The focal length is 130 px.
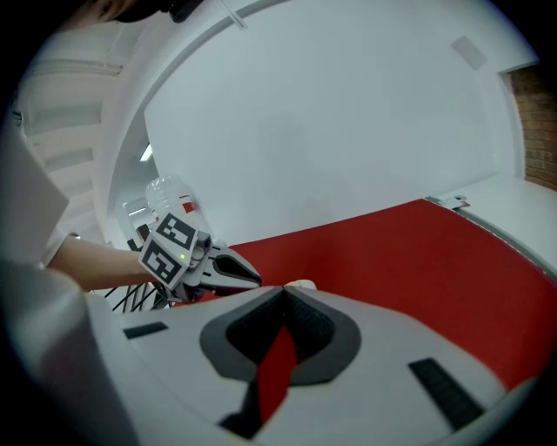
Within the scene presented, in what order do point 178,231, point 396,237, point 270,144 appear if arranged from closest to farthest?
point 178,231 → point 396,237 → point 270,144

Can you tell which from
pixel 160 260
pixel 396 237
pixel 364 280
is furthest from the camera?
pixel 396 237

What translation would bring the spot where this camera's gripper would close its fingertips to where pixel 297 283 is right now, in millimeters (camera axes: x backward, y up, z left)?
(-156, -80, -42)

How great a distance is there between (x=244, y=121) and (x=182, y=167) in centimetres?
49.8

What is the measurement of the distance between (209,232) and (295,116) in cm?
84.0

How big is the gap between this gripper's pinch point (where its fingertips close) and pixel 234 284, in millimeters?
116

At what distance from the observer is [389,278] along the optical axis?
247 millimetres

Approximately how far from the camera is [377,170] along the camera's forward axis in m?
0.499

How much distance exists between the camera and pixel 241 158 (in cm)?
60.8

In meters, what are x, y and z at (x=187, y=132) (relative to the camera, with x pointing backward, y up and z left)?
(-0.601, 0.526, 0.555)

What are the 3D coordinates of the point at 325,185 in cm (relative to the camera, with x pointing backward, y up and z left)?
(-57.9, 16.2, -20.9)

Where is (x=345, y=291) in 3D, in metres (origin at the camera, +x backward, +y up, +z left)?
(-0.275, -0.169, -0.157)

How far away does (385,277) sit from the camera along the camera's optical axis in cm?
25.4

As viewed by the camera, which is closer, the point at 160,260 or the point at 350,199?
the point at 160,260

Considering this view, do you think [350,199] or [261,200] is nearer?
[350,199]

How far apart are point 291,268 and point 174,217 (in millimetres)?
375

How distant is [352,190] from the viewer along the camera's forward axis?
55.9 centimetres

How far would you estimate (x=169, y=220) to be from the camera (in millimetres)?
156

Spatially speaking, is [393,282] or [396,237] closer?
[393,282]

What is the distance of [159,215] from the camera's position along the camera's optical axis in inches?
21.96

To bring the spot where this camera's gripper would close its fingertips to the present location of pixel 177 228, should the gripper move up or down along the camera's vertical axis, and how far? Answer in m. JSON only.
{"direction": "up", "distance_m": 0.042}

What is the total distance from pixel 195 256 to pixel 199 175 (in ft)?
2.300

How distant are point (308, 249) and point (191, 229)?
1.374 feet

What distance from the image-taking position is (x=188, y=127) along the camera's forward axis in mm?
588

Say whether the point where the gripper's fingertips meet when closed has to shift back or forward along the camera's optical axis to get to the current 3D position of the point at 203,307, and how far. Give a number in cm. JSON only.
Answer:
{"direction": "back", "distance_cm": 4.8}

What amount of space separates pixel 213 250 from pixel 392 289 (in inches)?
15.05

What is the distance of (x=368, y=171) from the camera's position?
1.676ft
